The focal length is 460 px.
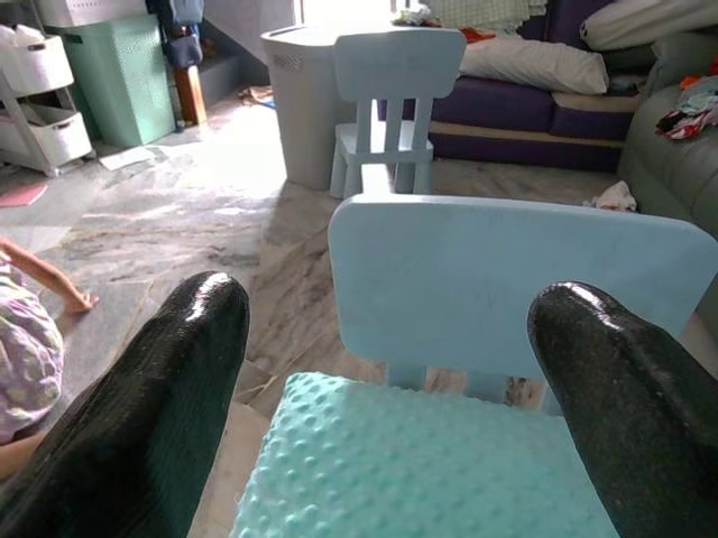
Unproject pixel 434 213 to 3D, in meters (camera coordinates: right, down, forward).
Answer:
(0.071, -0.053, 0.454)

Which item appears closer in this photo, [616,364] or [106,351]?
[616,364]

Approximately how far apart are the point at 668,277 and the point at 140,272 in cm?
144.2

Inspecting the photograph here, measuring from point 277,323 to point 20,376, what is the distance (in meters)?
0.59

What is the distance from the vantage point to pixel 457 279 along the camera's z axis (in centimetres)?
47.8

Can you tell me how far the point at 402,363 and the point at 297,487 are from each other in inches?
7.17

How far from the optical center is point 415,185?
1.62 metres

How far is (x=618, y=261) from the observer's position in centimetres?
45.0

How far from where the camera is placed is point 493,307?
0.49 m

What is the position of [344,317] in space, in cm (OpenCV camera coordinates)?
(-2.1, 5.7, 51.8)

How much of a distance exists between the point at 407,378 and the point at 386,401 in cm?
7.3

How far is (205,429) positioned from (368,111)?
1429mm

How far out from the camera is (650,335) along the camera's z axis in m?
0.07

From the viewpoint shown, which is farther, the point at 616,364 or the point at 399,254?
the point at 399,254

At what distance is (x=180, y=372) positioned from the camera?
68mm

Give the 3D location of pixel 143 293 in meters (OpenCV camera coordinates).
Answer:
(-0.669, 0.079, 1.389)

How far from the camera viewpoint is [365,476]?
1.341 feet

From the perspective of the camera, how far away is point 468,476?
1.327ft

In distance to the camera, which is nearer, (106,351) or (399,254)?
(399,254)

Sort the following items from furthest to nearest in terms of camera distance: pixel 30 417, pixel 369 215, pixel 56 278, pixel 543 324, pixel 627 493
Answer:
pixel 56 278 → pixel 30 417 → pixel 369 215 → pixel 543 324 → pixel 627 493

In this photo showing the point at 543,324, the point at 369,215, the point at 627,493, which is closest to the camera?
the point at 627,493

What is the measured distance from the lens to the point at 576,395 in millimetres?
87

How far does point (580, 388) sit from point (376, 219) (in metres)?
0.39
